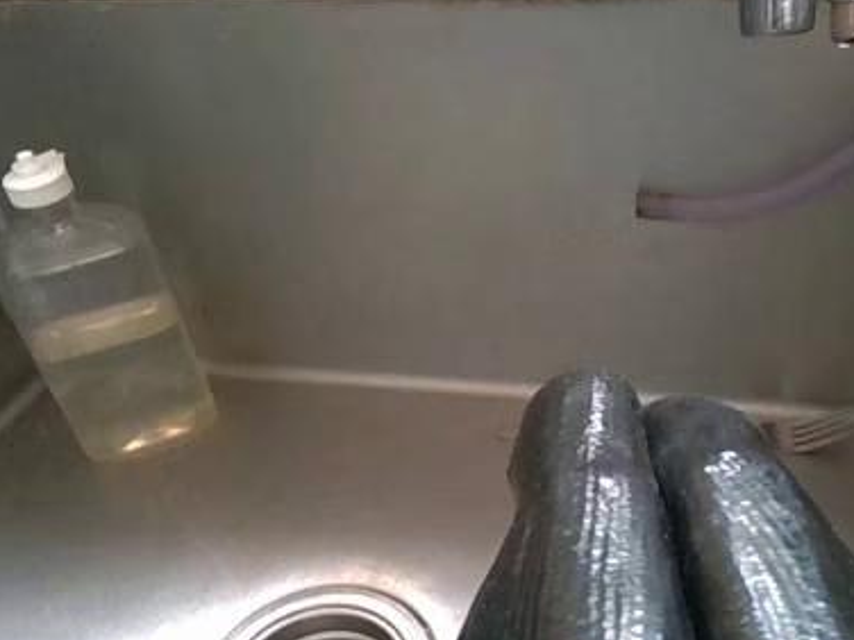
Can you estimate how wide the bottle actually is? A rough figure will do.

3 inches

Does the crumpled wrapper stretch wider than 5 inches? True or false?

I don't see a crumpled wrapper.

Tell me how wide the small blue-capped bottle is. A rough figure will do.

No small blue-capped bottle in view, so I can't say.

